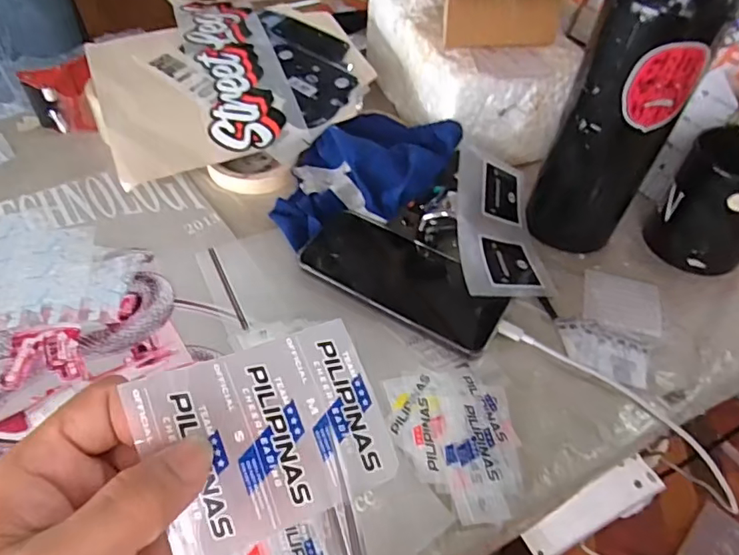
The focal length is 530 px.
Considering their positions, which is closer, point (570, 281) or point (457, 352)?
point (457, 352)

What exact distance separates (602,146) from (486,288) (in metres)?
0.143

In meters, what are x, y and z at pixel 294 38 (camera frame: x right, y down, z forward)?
(-0.084, -0.265, 0.580)

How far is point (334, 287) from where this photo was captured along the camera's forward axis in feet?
1.443

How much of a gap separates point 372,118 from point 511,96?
134 millimetres

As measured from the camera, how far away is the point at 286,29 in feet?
1.946

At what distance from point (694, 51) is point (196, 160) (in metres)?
0.396

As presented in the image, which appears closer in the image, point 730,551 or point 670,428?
point 670,428

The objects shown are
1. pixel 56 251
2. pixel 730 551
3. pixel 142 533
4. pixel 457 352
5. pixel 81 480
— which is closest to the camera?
pixel 142 533

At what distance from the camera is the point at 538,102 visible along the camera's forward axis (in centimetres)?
52.1

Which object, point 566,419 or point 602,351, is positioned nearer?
point 566,419

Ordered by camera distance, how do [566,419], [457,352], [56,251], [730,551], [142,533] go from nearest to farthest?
1. [142,533]
2. [566,419]
3. [457,352]
4. [56,251]
5. [730,551]

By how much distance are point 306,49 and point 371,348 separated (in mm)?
349

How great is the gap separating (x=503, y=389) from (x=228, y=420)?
249mm

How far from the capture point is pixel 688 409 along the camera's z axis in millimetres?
390

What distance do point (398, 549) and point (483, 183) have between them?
30.8 cm

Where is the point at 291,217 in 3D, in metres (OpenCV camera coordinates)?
(-0.073, -0.056, 0.487)

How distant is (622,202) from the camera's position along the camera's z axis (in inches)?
18.12

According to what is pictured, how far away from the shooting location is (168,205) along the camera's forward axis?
19.81 inches

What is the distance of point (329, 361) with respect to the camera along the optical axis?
8.39 inches

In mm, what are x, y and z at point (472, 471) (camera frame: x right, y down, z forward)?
(65, 123, 339)

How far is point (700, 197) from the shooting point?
1.533ft

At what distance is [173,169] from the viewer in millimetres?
483
